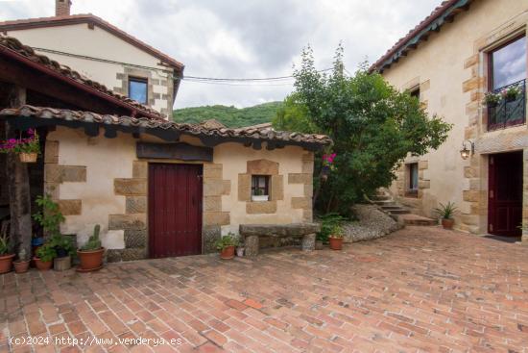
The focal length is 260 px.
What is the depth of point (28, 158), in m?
3.643
